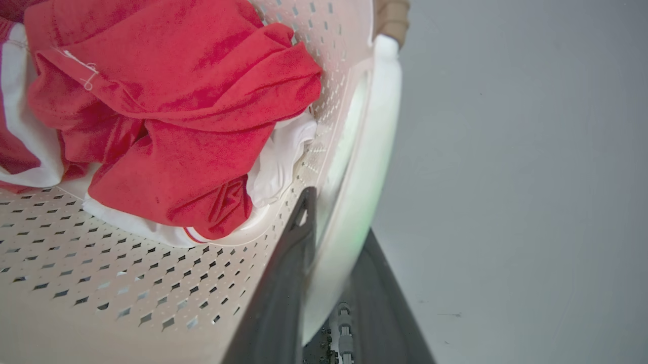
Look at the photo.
From the camera, how far is the red clothes at pixel (x=177, y=101)?
Answer: About 16.1 cm
depth from camera for the surface at (x=504, y=142)
Answer: About 33.3 cm
Does the camera see the surface at (x=169, y=172) at a greater distance than the surface at (x=549, y=260)?
Answer: No
Now find how far the red clothes at pixel (x=177, y=101) is from the surface at (x=169, y=172).
Answer: About 4.7 cm
Report the depth value at the surface at (x=234, y=82).
Answer: About 16.4 cm
The surface at (x=78, y=156) or the surface at (x=490, y=125): which one is farther away from the camera?
Answer: The surface at (x=490, y=125)
Give me the depth of the surface at (x=185, y=237).
Answer: About 19.1 cm
The surface at (x=185, y=237) is how far from the surface at (x=504, y=142)?
Answer: About 39.3 cm
